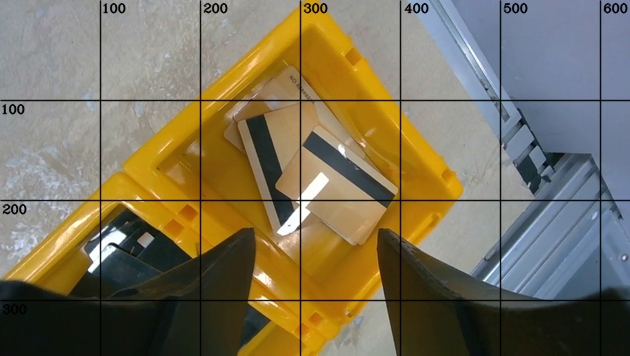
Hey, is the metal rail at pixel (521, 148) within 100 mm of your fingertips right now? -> no
